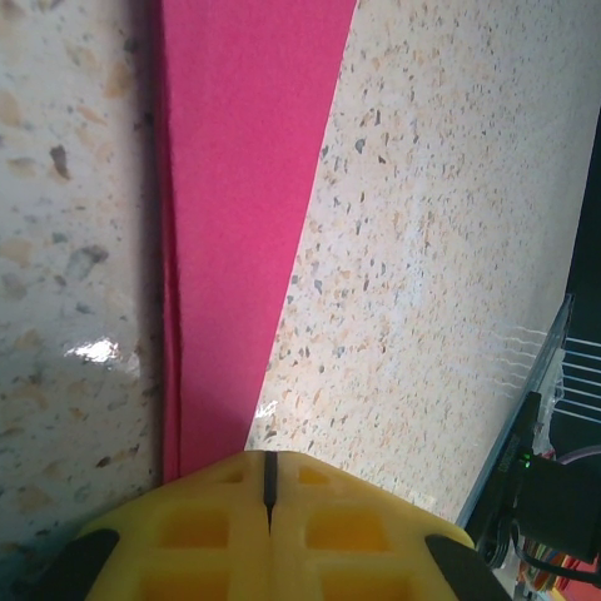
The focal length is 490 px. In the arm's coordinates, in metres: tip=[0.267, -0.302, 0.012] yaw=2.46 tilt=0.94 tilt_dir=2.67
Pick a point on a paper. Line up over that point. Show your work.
Paper: pixel (241, 188)
Spot straight below the gripper: (245, 466)
Gap right in the image ~ -0.003 m
Gap up in the image ~ 0.054 m
Image right, in the arm's axes = (cos(yaw), sin(yaw)) = (cos(2.46), sin(2.46)) = (-0.777, 0.630)
Image up, in the arm's axes = (-sin(yaw), cos(yaw)) = (-0.630, -0.777)
Move = gap right * image right + gap up * image up = -0.003 * (-0.777, 0.630) + 0.054 * (-0.630, -0.777) = (-0.032, -0.044) m
Goal = tip + move = (0.267, -0.302) + (-0.032, -0.044) = (0.235, -0.346) m
Distance to move = sqrt((-0.032)**2 + (-0.044)**2) = 0.054 m
Lined up before moving (within 0.02 m)? 0.054 >= 0.02, so no
